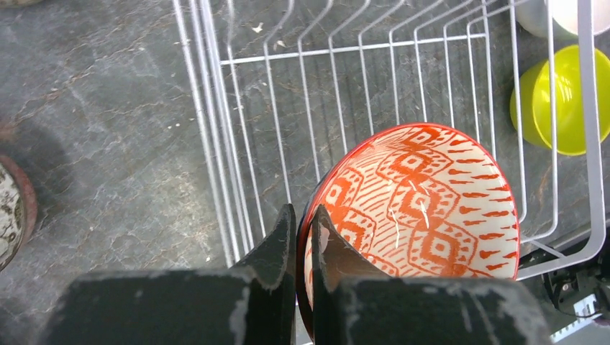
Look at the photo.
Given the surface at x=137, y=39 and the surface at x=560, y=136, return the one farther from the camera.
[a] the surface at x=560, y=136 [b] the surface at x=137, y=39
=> [a]
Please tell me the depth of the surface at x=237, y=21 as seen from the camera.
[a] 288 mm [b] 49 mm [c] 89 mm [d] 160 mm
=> [a]
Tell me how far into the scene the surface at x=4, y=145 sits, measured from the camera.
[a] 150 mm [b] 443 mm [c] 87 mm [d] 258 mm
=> [d]
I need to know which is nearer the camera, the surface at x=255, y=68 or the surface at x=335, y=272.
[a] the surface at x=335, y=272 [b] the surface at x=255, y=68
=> [a]
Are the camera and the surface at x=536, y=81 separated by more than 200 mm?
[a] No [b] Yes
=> [b]
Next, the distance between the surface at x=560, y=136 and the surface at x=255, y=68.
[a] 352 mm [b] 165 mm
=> [a]
